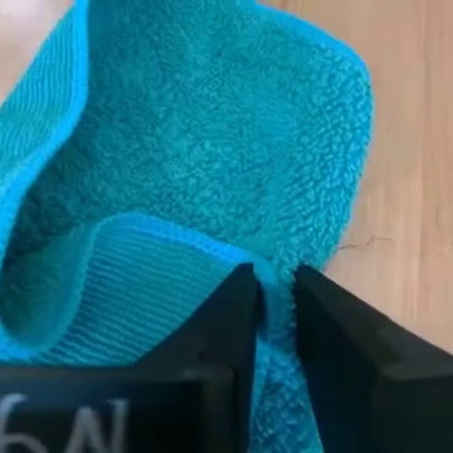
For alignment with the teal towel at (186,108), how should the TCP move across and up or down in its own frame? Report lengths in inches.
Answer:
Left 1.0 in / up 1.8 in.
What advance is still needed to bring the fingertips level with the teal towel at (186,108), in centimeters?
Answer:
4.5 cm.
